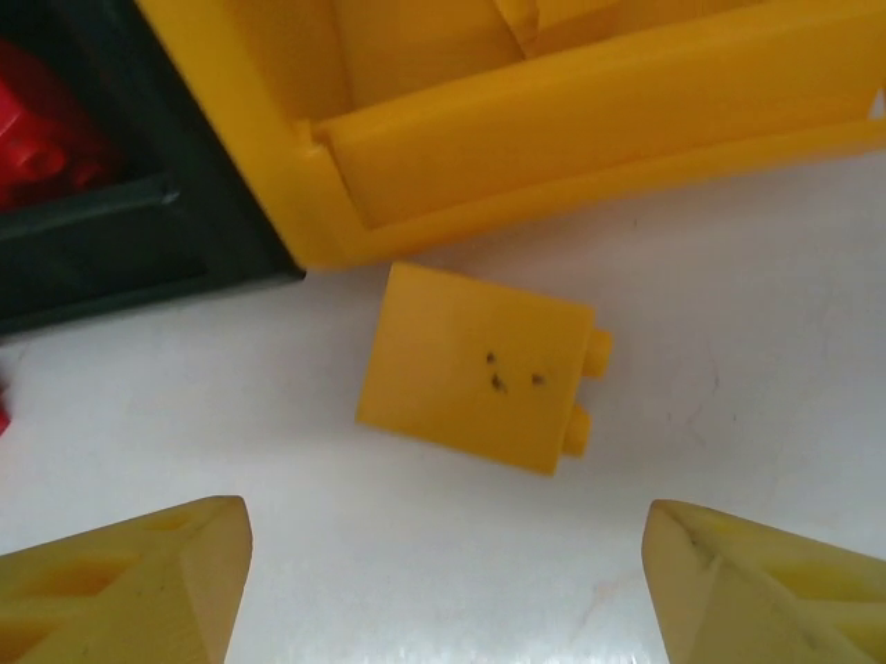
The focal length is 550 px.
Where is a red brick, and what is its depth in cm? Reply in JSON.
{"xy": [35, 139], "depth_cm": 11.6}
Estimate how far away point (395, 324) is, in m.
0.10
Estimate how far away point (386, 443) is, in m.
0.13
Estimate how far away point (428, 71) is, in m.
0.13
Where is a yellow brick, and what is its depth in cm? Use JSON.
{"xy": [478, 365], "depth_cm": 9.9}
